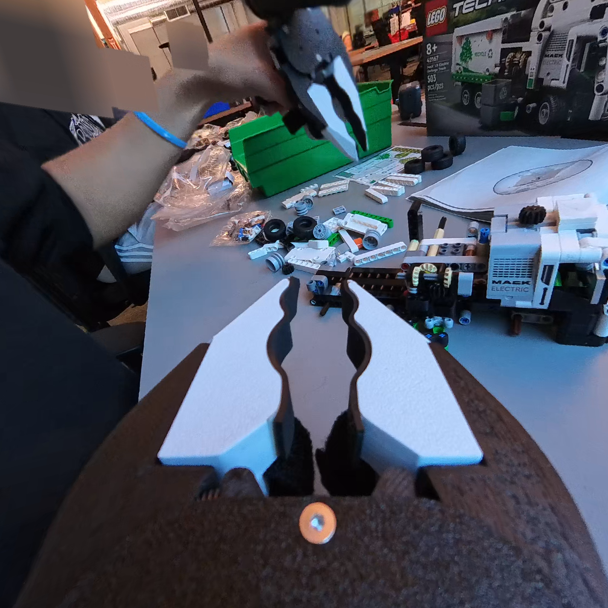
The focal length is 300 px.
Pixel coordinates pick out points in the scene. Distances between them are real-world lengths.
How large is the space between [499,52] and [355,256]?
0.376 m

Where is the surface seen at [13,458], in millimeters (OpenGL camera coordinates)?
(-175, -94, -194)

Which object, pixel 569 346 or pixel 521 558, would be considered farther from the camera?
pixel 569 346

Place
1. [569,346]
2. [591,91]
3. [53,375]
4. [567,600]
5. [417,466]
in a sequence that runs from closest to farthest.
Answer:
[567,600] → [417,466] → [569,346] → [53,375] → [591,91]

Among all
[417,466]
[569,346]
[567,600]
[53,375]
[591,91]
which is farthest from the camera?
[591,91]

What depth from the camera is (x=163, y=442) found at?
0.067 meters

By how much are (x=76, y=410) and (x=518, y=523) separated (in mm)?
301

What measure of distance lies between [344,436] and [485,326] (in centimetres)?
12.5

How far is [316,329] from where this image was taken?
259mm

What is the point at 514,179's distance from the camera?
1.106 feet

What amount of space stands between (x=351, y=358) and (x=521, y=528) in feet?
0.224

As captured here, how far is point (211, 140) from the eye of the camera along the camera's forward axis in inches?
33.07

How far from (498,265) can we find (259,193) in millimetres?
521

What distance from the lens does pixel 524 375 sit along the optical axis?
0.170 meters

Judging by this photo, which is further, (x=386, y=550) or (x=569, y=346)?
(x=569, y=346)

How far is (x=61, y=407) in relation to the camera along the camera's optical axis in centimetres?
24.5

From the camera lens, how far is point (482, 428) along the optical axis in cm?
6.5

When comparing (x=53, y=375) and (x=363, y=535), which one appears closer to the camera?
(x=363, y=535)

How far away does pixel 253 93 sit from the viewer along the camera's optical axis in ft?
1.213

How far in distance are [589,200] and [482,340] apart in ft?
0.325

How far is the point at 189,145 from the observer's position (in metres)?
0.865

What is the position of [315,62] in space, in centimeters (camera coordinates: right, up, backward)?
(1.5, 25.4, -32.8)

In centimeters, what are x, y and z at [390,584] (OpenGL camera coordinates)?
(1.3, -4.0, -4.1)
